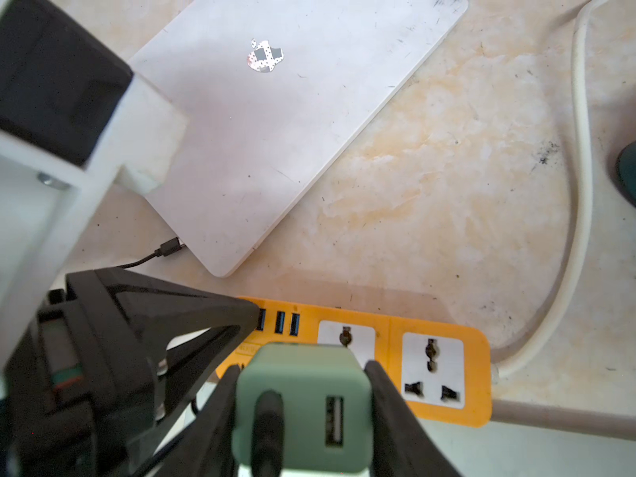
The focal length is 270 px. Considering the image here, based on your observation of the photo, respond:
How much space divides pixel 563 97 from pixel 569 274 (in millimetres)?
137

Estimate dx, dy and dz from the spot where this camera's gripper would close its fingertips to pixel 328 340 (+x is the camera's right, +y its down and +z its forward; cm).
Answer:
(1.2, 0.8, 6.8)

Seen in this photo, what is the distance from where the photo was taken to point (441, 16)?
23.5 centimetres

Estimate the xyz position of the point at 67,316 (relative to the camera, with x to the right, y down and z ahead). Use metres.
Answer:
(-0.083, 0.024, 0.083)

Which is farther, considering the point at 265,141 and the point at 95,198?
the point at 265,141

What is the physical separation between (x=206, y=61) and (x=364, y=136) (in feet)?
0.524

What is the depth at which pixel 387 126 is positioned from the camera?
0.230 m

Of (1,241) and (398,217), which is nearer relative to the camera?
(1,241)

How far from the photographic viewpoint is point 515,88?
0.233m

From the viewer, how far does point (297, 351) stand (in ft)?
0.329

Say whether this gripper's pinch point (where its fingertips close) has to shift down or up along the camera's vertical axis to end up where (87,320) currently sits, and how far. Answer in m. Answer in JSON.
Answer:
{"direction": "up", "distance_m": 0.024}

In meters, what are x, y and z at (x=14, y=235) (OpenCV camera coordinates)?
(-0.077, -0.001, 0.063)

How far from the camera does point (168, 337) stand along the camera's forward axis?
10.1 centimetres

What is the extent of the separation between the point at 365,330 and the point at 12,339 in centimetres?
14.9

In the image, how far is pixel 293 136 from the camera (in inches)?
8.44

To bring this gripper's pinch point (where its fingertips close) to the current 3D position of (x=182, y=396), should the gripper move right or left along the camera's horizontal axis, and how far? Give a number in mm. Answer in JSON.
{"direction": "left", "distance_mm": 58}

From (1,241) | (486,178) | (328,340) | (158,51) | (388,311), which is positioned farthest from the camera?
(158,51)

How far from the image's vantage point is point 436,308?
0.195 m

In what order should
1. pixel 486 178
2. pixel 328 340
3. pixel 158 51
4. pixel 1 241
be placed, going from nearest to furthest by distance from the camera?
1. pixel 1 241
2. pixel 328 340
3. pixel 486 178
4. pixel 158 51

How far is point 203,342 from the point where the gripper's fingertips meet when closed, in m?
0.076

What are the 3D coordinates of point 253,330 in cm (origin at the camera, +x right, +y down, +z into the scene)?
(-4.0, 5.2, 16.1)

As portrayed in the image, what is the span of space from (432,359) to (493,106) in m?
0.198

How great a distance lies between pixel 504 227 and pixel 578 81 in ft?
0.366

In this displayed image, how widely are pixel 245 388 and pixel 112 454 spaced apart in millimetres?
38

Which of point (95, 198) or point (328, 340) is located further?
point (328, 340)

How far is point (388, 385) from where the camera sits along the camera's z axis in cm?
8.0

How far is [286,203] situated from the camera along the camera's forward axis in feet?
0.662
